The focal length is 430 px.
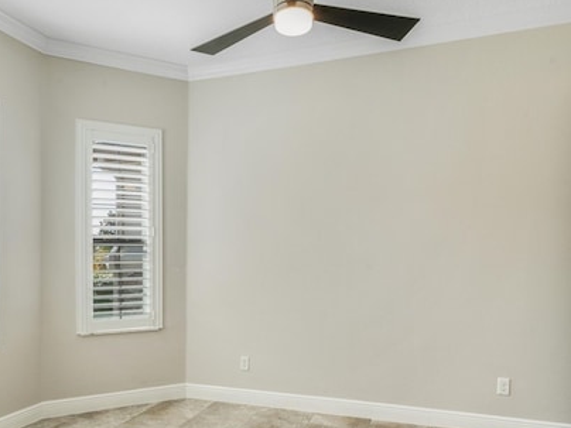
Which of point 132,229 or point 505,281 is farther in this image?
point 132,229

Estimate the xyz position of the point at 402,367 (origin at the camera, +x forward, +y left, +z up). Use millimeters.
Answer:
(3215, -899, -1194)

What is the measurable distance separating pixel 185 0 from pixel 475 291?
286 cm

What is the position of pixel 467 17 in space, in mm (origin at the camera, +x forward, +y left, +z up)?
(3162, -1282, 1377)

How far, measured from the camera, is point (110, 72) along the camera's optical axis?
12.1 feet

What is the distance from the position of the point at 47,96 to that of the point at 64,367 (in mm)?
2209

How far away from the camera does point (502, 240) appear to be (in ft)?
10.1

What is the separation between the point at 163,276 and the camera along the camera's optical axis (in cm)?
370

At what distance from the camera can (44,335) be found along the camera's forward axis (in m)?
3.33

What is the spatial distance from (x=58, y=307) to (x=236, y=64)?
2.52m

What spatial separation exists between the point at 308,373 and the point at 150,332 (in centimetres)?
142

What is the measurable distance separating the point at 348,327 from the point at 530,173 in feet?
5.67

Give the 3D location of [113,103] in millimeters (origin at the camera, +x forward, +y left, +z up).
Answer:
(3665, 1455, 921)

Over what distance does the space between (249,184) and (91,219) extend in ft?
4.42

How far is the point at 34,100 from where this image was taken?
341cm

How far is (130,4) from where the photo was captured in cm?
299

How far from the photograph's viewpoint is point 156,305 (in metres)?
3.65

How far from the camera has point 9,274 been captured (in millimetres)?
3077

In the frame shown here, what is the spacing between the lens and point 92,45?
11.7 ft

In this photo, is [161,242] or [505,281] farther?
[161,242]
